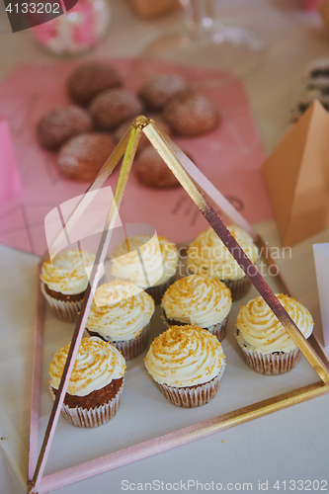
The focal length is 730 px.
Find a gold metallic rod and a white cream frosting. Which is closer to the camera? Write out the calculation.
Gold metallic rod: pixel (86, 301), depth ≈ 47.6 cm
White cream frosting: pixel (185, 357), depth ≈ 52.4 cm
Compare the depths: 47.6 < 52.4
Closer to the camera: gold metallic rod
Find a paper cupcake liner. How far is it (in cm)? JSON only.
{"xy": [92, 412], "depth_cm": 52.3}
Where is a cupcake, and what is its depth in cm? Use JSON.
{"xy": [90, 382], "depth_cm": 51.8}
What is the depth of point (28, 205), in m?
0.717
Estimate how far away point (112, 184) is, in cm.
49.7
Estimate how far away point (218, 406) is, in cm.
54.0
